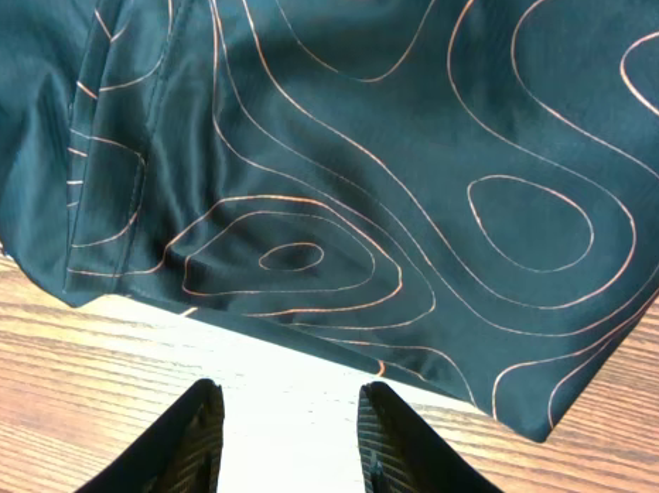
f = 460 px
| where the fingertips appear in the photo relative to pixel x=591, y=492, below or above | Above. |
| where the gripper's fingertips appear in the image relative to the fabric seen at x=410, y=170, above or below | Below. |
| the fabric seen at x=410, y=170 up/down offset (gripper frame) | Up: 2.7cm. |
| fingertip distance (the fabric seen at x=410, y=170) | 9.4cm. |
